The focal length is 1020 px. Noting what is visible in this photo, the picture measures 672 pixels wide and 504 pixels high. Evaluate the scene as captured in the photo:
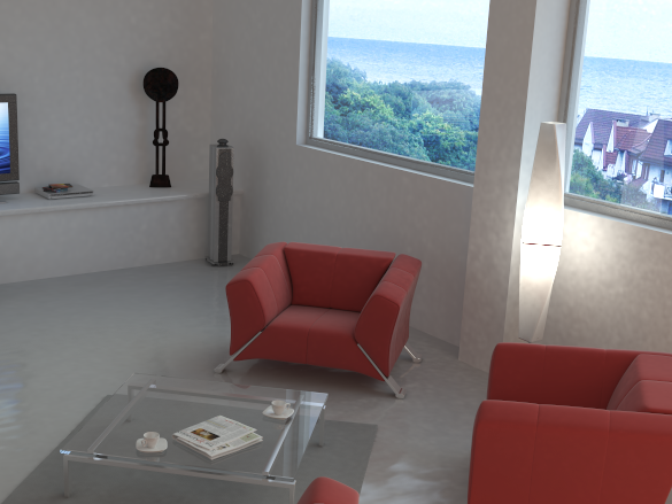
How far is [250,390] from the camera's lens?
5.75 m

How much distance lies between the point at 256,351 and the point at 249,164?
3.34 m

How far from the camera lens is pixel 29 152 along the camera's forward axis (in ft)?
29.7

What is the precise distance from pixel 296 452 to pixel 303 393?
788 mm

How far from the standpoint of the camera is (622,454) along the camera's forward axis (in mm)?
4553

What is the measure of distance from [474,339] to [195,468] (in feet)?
9.56

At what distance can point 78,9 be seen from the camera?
906cm

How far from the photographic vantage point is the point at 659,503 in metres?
4.60

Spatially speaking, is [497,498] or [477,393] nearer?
[497,498]

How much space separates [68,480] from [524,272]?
3.03 m

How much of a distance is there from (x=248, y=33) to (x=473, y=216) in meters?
3.44

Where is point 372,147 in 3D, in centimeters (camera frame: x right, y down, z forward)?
(29, -85, 835)

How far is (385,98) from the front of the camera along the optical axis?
817 centimetres

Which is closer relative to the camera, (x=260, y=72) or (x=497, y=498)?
(x=497, y=498)

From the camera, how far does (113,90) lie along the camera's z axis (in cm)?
943

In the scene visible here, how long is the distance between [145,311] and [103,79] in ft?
8.35

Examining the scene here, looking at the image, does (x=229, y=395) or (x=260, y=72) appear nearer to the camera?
(x=229, y=395)

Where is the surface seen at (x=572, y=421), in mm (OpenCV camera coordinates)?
(1049, 757, 4594)

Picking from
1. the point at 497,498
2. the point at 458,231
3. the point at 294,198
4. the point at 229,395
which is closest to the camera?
the point at 497,498

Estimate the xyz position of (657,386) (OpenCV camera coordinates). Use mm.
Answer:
(1519, 638, 4927)

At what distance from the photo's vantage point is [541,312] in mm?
6415

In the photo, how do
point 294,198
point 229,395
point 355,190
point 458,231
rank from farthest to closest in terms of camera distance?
point 294,198 → point 355,190 → point 458,231 → point 229,395

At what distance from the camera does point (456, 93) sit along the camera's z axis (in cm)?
752
